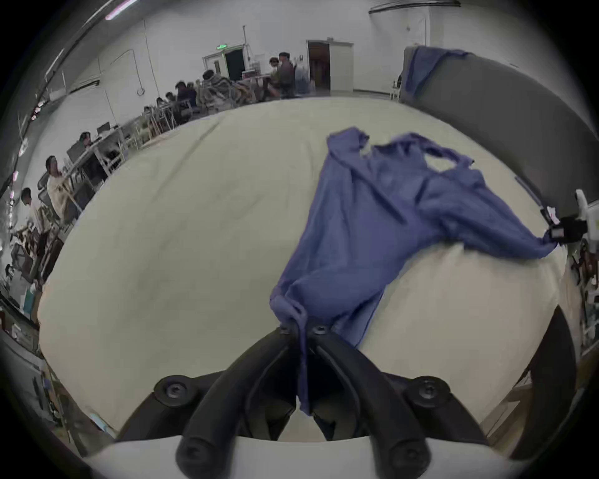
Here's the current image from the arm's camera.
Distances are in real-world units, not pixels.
(1) How far do you reckon point <367, 104> is from point <149, 297>?
Solution: Approximately 117.7 cm.
(2) From where this photo was taken, how far away is point <367, 104>?
Solution: Approximately 76.1 cm.
(3) Could you check which is nearer to the camera, point <323, 133> or point <377, 176>?
Solution: Point <377, 176>.
(4) How far back from the lens is point <290, 246>?
Solution: Approximately 20.2 cm.
